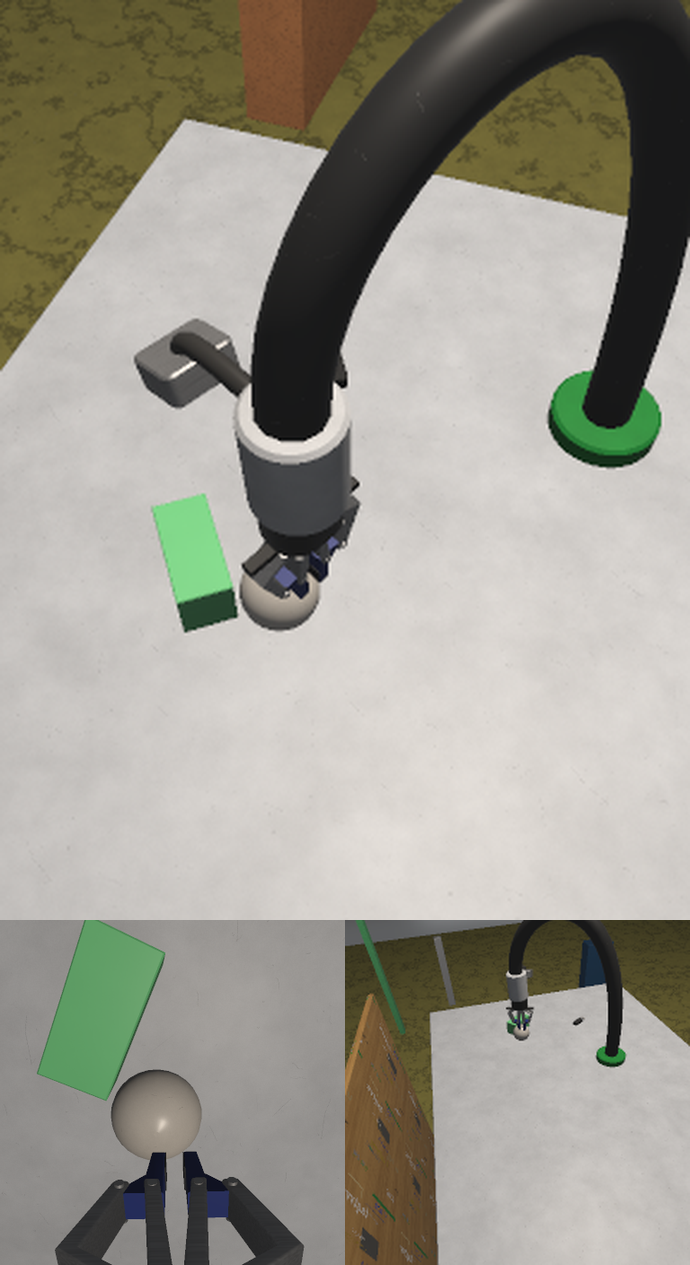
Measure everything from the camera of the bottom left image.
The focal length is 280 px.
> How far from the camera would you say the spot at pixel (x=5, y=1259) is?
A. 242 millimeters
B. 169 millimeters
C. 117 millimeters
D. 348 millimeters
A. 242 millimeters
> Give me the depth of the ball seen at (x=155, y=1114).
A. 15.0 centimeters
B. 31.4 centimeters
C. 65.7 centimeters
A. 15.0 centimeters
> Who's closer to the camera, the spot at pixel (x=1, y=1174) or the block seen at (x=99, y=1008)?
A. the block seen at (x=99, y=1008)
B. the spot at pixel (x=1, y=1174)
A. the block seen at (x=99, y=1008)
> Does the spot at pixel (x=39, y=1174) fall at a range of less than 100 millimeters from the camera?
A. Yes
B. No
B. No
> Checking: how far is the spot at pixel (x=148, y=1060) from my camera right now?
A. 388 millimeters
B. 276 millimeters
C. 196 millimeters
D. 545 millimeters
C. 196 millimeters
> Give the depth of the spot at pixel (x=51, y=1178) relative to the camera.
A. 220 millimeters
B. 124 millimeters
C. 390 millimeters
A. 220 millimeters
